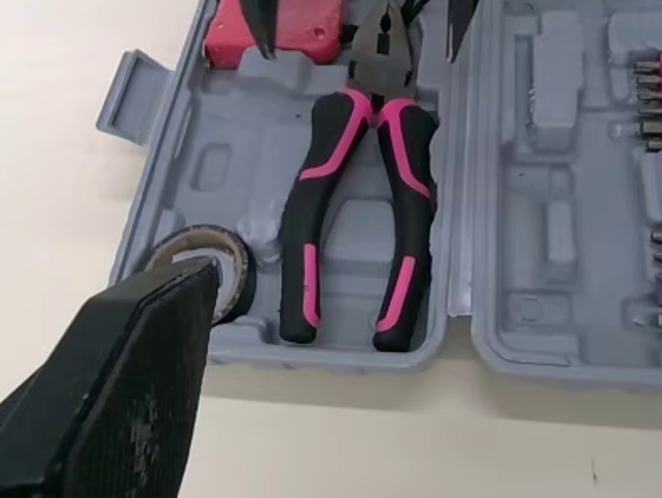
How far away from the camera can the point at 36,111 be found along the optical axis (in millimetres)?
314

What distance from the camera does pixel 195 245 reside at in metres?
0.251

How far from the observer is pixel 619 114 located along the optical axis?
0.798 feet

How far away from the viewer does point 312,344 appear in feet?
0.749

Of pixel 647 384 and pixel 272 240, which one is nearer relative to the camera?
pixel 647 384

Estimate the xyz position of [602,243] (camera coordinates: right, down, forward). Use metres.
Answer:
(0.096, -0.002, 0.224)

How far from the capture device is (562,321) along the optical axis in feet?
0.704

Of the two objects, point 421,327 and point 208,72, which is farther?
point 208,72

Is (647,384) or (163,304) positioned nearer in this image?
(163,304)

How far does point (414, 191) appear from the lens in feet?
0.771

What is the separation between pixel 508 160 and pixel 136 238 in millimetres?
141

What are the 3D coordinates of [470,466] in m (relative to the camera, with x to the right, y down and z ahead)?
(0.045, 0.069, 0.209)

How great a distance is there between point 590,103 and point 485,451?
13.8 cm

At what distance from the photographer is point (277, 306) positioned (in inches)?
9.35

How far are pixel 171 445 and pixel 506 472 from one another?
6.02 inches

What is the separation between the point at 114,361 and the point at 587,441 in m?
0.179

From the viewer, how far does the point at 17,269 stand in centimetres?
27.6
